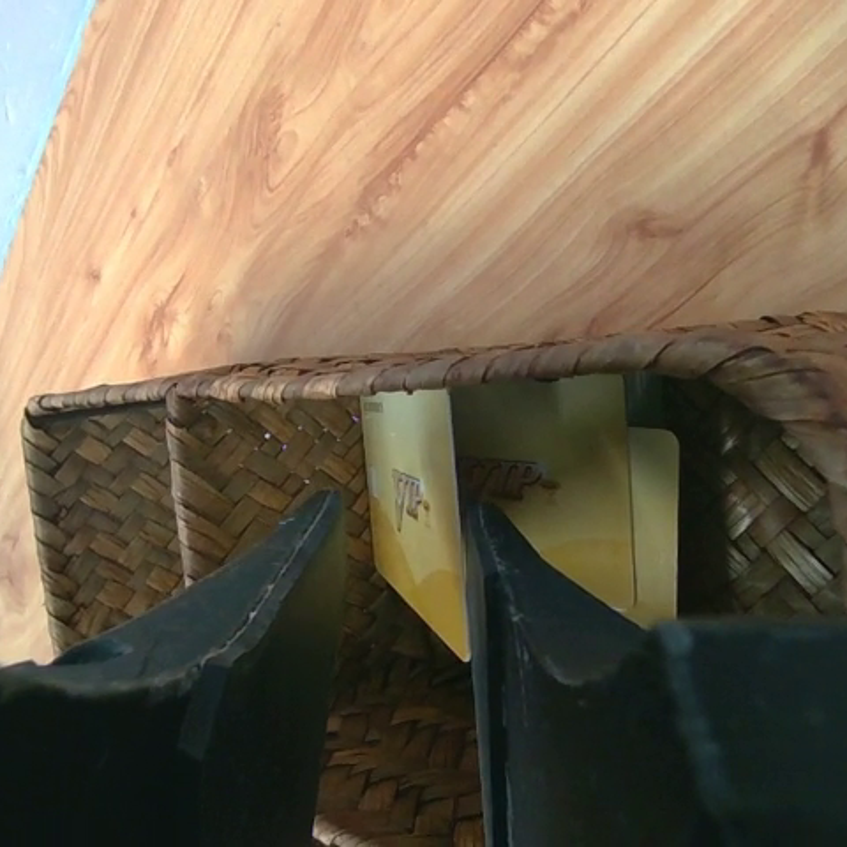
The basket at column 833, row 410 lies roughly 3.5in from the fingertips.
